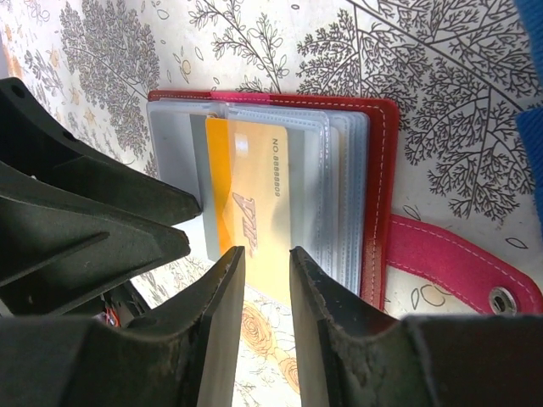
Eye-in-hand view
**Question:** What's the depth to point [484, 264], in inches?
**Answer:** 4.5 inches

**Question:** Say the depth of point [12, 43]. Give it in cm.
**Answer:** 41.2 centimeters

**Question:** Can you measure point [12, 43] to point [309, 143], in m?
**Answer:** 0.443 meters

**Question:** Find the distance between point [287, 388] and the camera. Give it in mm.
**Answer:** 225 millimeters

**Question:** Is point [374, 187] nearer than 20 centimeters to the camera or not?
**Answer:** yes

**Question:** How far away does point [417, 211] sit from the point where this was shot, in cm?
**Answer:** 12.9 centimeters

